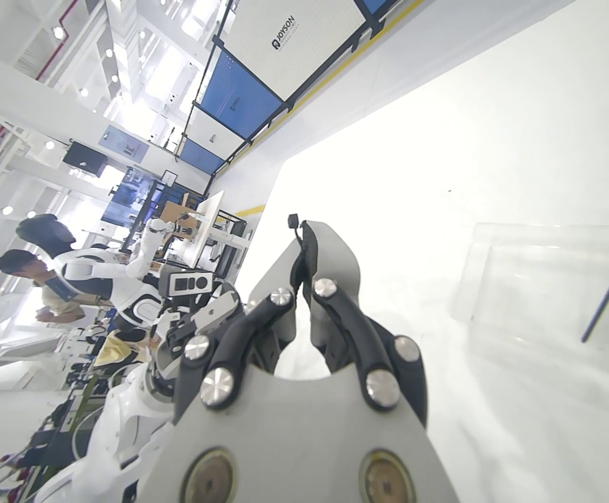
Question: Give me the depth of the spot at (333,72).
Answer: 2.23 m.

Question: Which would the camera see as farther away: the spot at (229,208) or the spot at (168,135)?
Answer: The spot at (168,135).

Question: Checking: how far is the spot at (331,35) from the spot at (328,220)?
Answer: 2.45 m.

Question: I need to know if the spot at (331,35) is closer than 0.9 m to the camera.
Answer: Nope.

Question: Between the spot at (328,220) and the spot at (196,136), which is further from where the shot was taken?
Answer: The spot at (196,136).

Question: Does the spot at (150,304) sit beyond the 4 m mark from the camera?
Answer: Nope.

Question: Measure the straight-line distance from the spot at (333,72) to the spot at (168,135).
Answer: 3.99 m.

